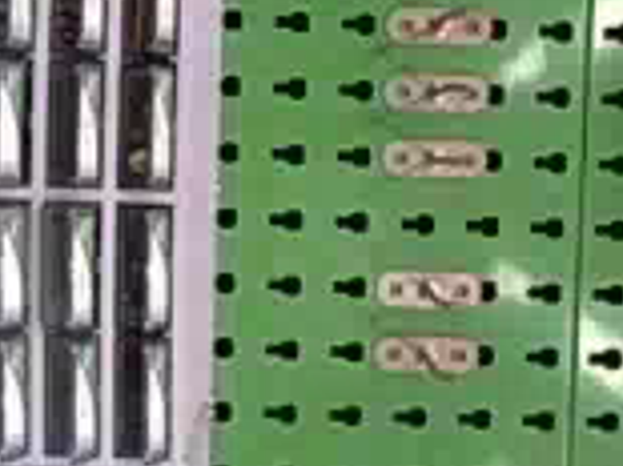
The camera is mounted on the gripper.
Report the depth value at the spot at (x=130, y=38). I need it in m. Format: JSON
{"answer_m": 0.604}
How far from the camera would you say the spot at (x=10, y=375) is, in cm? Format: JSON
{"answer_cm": 60.3}
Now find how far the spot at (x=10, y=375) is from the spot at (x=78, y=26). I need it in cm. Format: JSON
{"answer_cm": 24.5}
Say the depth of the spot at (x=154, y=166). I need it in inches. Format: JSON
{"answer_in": 23.4}
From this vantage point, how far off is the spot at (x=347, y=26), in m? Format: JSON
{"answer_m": 0.798}
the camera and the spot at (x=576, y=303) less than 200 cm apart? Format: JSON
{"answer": true}
